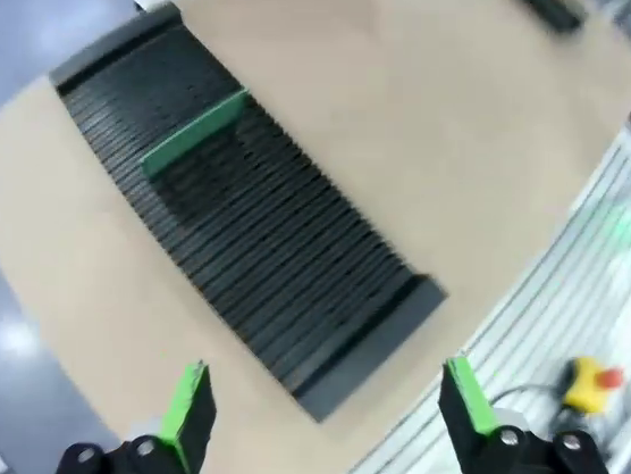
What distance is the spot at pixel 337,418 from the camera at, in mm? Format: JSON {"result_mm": 384}
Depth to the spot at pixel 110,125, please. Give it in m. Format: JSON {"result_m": 0.406}
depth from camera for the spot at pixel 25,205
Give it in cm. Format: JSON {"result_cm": 38.8}
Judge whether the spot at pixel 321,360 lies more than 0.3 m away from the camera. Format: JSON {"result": true}
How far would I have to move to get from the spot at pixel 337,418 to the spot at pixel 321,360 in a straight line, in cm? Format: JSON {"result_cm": 6.9}
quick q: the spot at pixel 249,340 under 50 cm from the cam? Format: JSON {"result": true}
